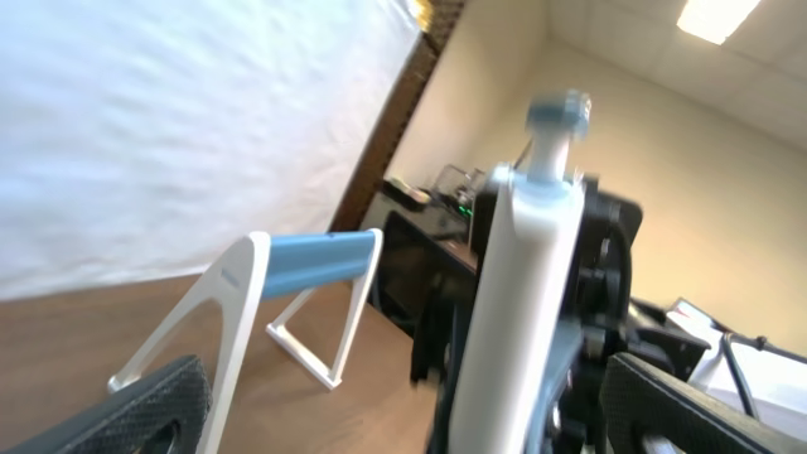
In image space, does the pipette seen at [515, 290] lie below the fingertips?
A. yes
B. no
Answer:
B
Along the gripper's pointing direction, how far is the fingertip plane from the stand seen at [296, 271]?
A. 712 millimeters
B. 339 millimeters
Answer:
B
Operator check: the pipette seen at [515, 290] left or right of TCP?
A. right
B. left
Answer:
A
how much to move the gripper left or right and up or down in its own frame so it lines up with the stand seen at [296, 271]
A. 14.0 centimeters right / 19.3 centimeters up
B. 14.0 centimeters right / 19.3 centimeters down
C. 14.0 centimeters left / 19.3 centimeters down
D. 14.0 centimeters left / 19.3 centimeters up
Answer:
C
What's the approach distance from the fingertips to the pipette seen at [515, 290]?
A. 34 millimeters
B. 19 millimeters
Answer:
A
